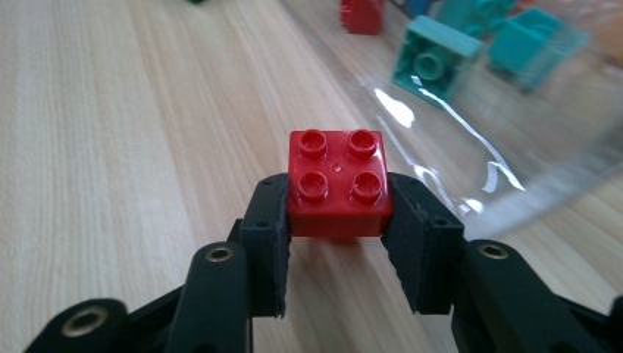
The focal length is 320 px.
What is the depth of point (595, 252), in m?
0.123
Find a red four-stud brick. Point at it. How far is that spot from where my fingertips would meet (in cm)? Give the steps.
Where the fingertips would meet: pixel (336, 201), depth ~ 11.2 cm
Red four-stud brick: pixel (337, 180), depth ~ 8.8 cm
Forward = object depth - fingertip depth = 8.8 - 11.2 = -2.4 cm
Right of the fingertips ~ -0.2 cm
Down from the fingertips ~ -0.8 cm
Distance = sqrt(forward**2 + right**2 + down**2) = sqrt((-2.4)**2 + (-0.2)**2 + (-0.8)**2) = 2.5 cm
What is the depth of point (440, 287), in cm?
7.1
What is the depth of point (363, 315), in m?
0.108
